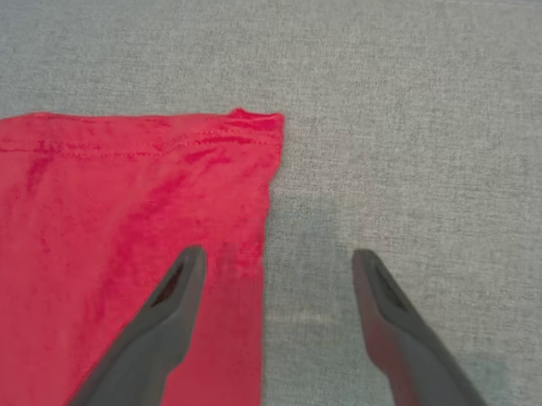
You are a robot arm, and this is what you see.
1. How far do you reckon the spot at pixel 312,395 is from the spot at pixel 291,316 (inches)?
approx. 1.4 inches
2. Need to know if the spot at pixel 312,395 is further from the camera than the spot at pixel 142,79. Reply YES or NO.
NO
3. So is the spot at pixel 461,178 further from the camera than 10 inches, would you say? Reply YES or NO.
NO
